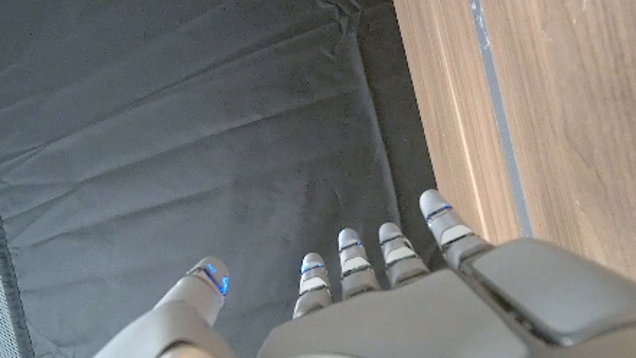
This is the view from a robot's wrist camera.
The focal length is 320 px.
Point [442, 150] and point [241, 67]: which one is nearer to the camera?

point [442, 150]

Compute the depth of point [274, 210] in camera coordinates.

0.54 m

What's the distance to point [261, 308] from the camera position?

0.53 m

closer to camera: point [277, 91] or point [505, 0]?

point [505, 0]

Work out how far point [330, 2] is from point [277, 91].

0.16 m

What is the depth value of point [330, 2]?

0.55 m

